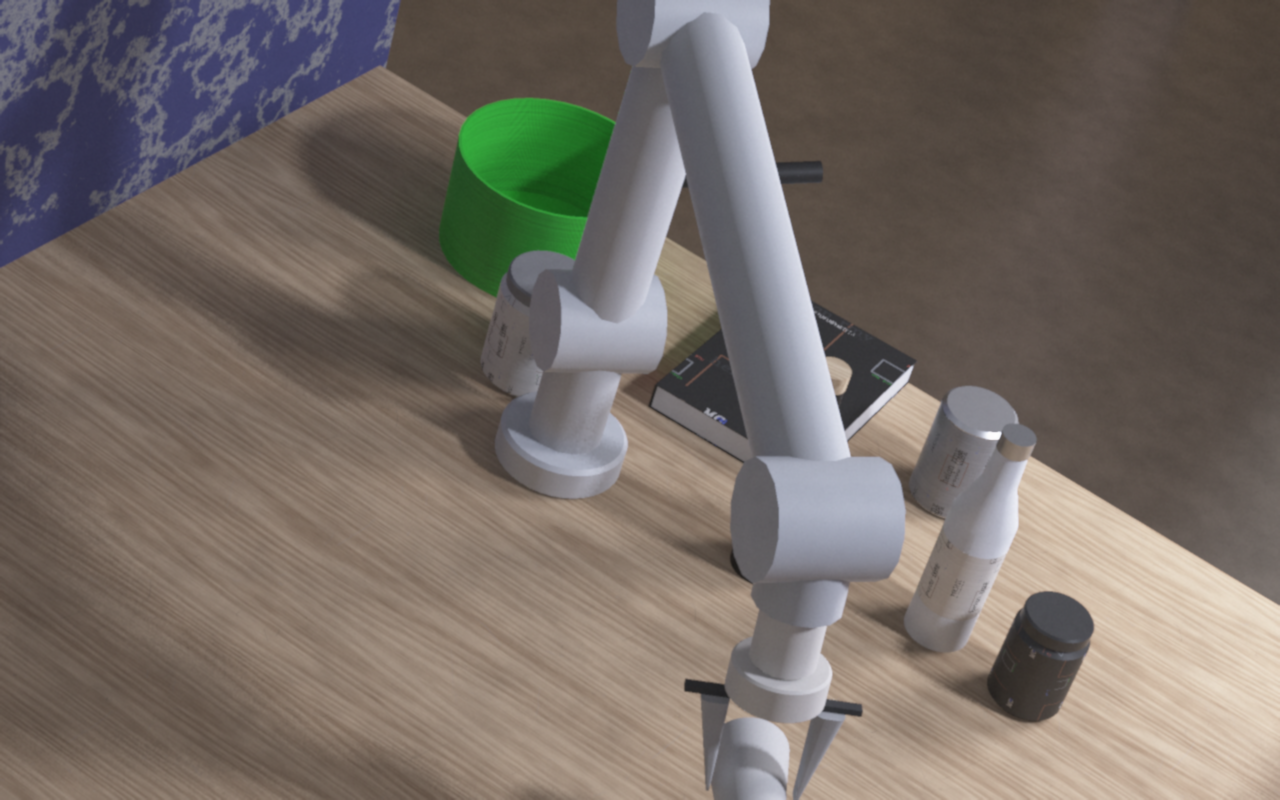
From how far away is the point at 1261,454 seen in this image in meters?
3.928

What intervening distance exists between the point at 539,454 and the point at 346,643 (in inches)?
11.32

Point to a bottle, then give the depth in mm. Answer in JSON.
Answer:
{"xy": [970, 548], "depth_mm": 2358}

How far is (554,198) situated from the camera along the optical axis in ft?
9.258

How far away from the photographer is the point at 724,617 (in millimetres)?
2398

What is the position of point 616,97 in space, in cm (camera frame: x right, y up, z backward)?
(-3.6, 46.7, -424.2)

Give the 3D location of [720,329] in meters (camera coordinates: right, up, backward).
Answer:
(0.078, 0.069, -2.677)

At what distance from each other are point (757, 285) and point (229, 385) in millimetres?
644

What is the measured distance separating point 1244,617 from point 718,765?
71.0cm

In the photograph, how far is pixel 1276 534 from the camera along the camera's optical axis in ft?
12.433

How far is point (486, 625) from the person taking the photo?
2.318 meters

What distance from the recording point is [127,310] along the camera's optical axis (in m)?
2.523

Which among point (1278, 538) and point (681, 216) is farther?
point (681, 216)

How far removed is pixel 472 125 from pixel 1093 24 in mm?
2336

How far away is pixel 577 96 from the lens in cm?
421.7

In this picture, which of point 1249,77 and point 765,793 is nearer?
point 765,793

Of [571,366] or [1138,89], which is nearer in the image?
[571,366]

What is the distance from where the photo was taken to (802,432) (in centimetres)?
196.1
